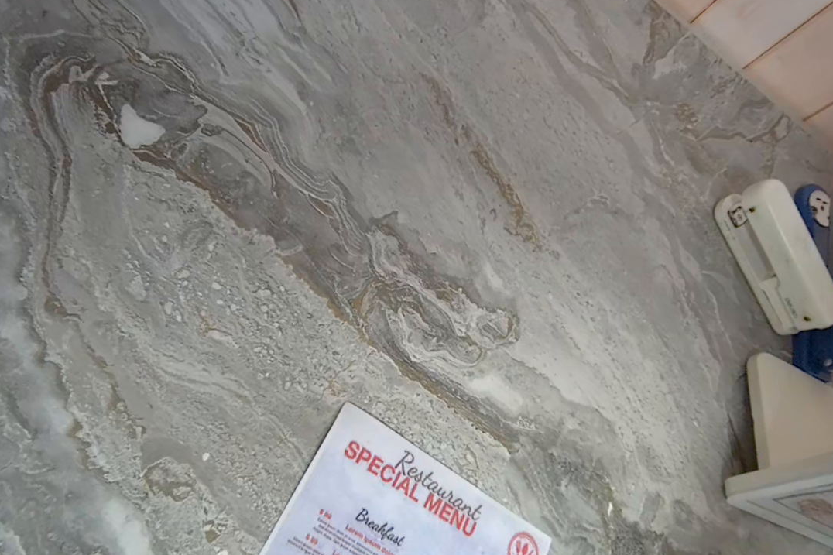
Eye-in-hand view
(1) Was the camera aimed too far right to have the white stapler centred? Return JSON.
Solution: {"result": "no"}
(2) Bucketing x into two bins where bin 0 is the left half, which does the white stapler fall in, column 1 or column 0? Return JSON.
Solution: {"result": "column 1"}
